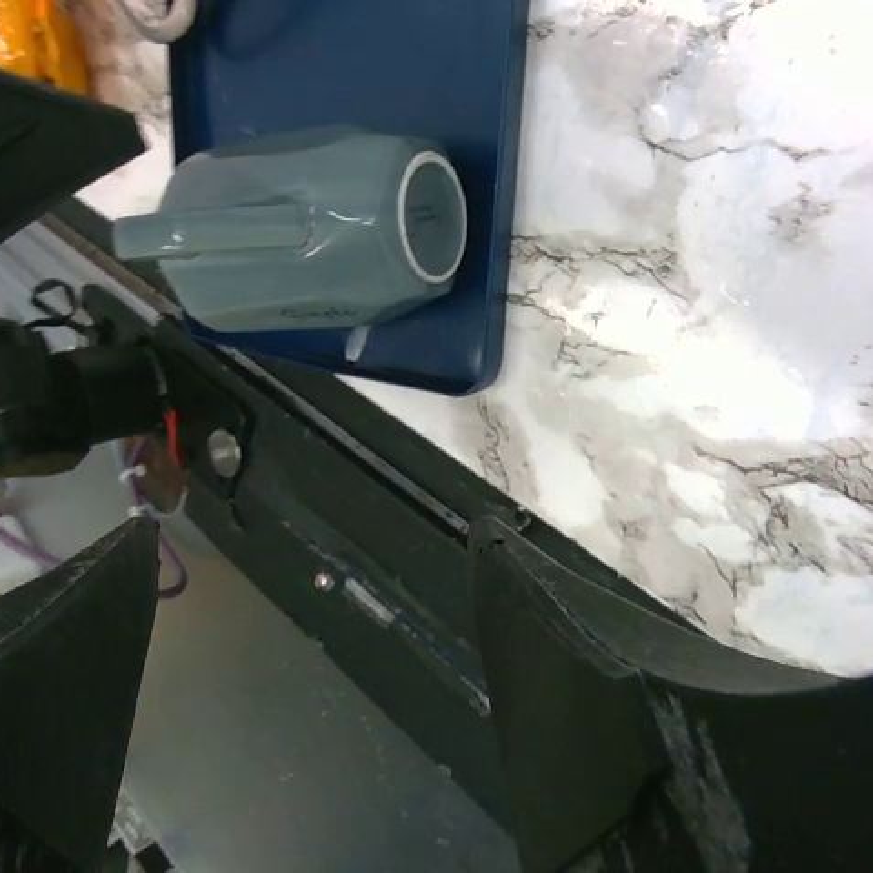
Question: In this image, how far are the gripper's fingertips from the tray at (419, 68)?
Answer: 22.8 centimetres

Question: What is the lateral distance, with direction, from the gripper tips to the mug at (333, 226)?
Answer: Right by 0.4 centimetres

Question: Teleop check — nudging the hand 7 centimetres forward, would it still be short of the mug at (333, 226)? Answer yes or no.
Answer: Yes

